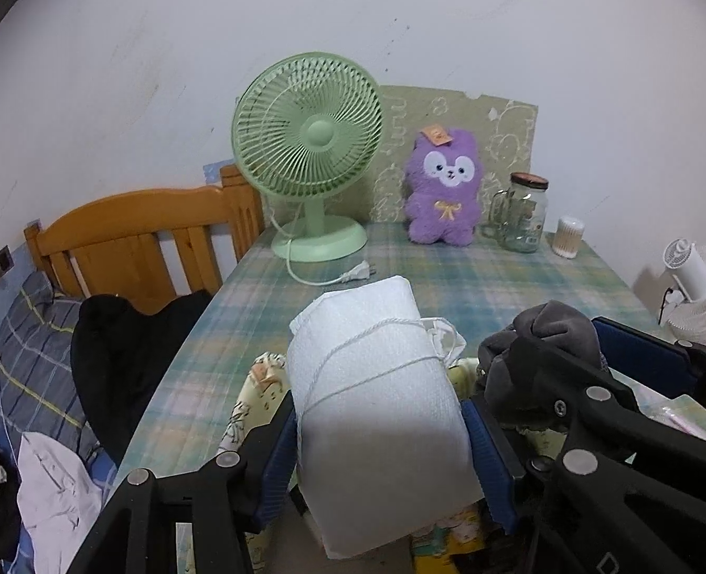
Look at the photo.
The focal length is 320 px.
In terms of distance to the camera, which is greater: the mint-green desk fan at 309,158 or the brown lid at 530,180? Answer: the brown lid
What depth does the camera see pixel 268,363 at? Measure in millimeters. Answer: 205 millimeters
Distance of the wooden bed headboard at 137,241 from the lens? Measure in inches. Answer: 27.4 inches
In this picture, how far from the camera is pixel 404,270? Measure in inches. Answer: 19.4 inches
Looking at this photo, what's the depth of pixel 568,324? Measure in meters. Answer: 0.096 meters
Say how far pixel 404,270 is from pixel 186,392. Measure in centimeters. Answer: 35.0 centimeters
